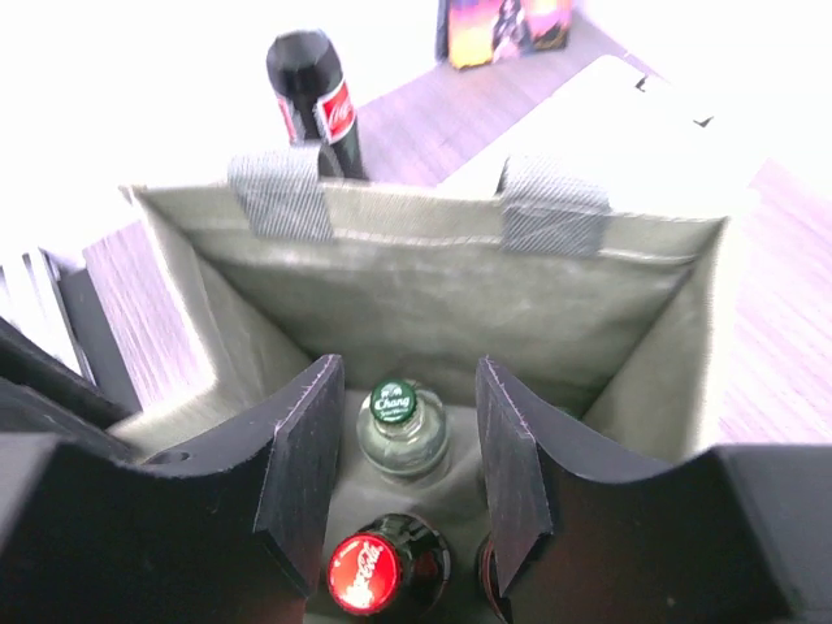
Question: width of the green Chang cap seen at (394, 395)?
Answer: Around 2.5cm, I'd say.

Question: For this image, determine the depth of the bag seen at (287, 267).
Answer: It's 24.6cm away.

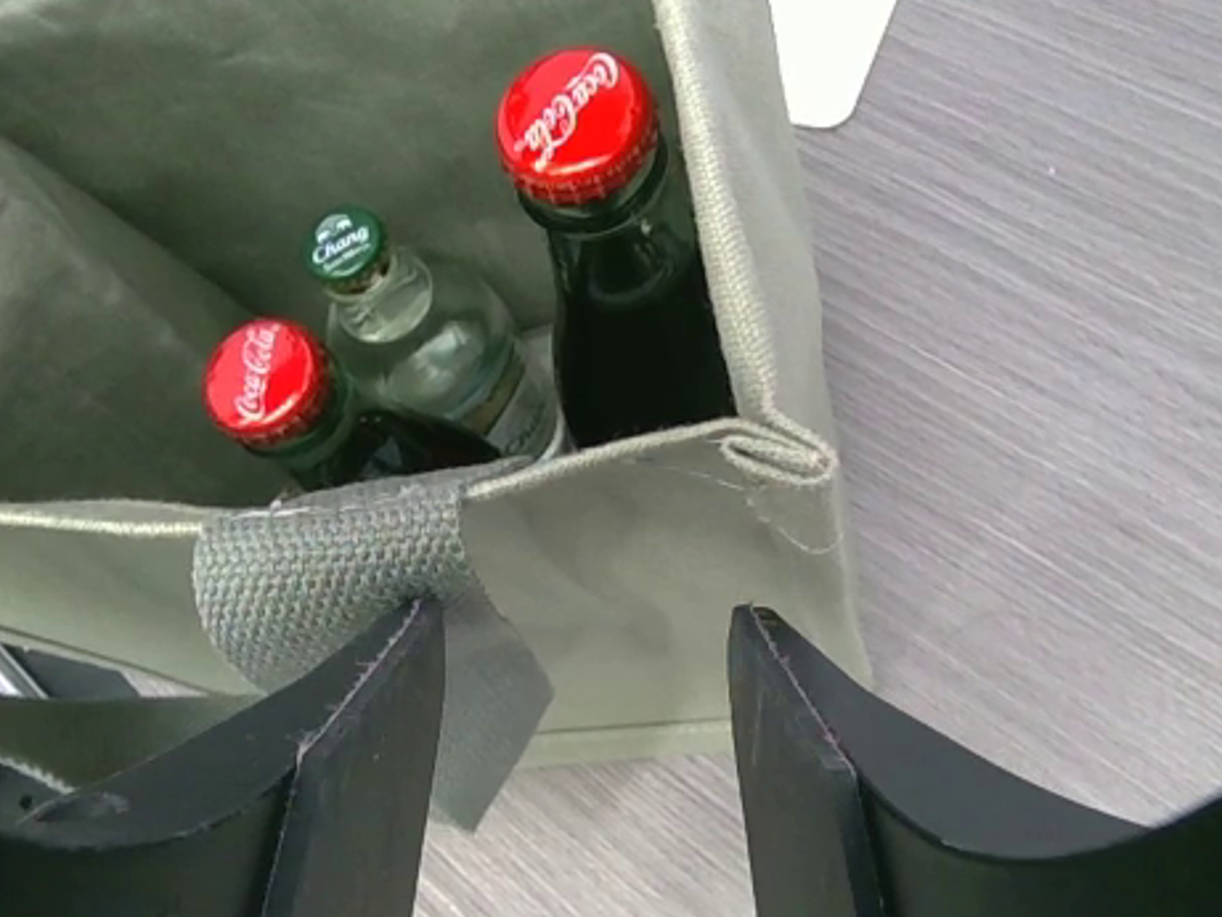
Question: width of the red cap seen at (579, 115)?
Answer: Around 2.6cm, I'd say.

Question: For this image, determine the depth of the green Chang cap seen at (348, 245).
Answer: It's 31.5cm away.

